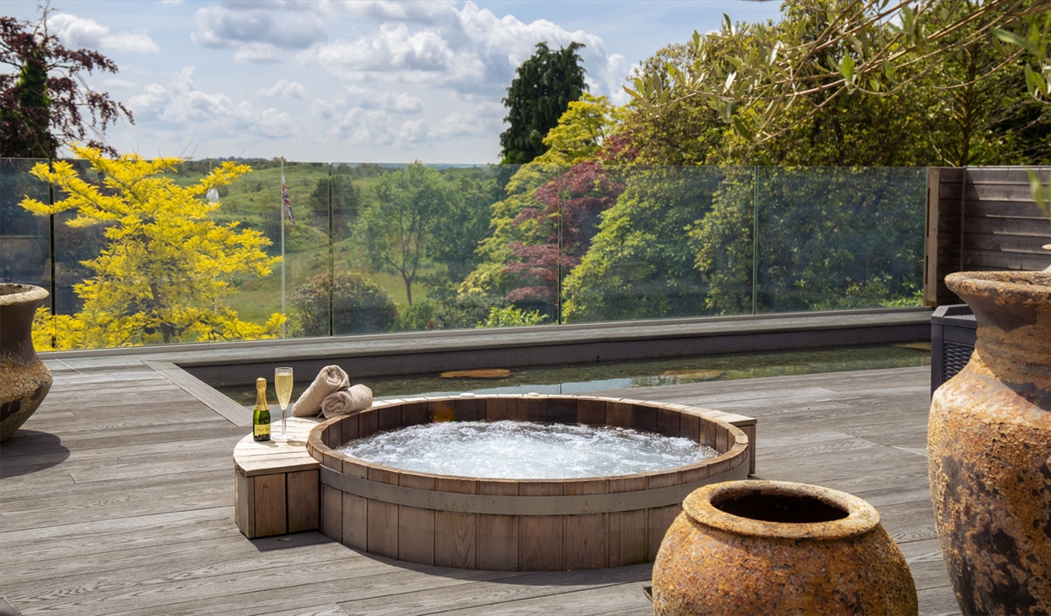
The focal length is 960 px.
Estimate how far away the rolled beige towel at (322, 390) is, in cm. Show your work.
Opposite edges: (293, 416), (343, 370)
Real size ≈ 27.3 cm
Apparent size = √((343 - 293)² + (416 - 370)²) = 68 px
Distance = focal length · real size / apparent size = 960 · 27.3 / 68 = 385.4 cm
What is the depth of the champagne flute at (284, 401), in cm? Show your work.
Opposite edges: (283, 366), (283, 439)
Real size ≈ 26.4 cm
Apparent size = 439 - 366 = 73 px
Distance = focal length · real size / apparent size = 960 · 26.4 / 73 = 347.2 cm
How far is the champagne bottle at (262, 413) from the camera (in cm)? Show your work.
Opposite edges: (260, 377), (262, 441)
Real size ≈ 23.3 cm
Apparent size = √((262 - 260)² + (441 - 377)²) = 64 px
Distance = focal length · real size / apparent size = 960 · 23.3 / 64 = 349.5 cm
